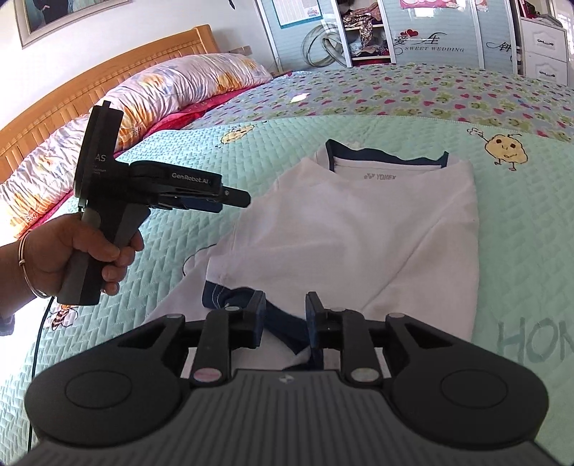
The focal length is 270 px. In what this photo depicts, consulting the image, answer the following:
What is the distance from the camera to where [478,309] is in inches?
5.46

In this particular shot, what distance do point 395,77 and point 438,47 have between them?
3.628ft

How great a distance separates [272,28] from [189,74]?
1.430m

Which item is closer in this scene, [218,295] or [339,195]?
[218,295]

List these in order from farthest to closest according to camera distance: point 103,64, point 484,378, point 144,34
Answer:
point 144,34, point 103,64, point 484,378

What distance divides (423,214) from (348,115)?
36.8 cm

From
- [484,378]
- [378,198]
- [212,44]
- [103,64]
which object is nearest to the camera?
[484,378]

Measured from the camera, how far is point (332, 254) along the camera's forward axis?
0.216 meters

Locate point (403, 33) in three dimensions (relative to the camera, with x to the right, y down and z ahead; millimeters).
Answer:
(778, -1374, 1309)

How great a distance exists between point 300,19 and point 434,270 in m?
2.261

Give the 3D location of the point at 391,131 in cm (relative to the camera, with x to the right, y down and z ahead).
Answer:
(17.0, -17.1, 39.7)

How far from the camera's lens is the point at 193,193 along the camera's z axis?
0.628ft

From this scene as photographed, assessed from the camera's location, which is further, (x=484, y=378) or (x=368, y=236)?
(x=368, y=236)

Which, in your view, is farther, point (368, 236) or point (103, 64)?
point (103, 64)

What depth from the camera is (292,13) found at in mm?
1602

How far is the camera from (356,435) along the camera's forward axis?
0.134ft

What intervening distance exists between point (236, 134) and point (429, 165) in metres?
0.450

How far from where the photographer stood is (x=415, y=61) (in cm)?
140.8

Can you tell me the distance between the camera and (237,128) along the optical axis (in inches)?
24.57

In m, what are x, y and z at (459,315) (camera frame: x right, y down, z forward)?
(0.110, 0.052, 0.141)

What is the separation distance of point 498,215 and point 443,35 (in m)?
1.797

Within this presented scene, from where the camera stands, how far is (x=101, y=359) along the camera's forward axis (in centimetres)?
5.4

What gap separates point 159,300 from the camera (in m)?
0.231
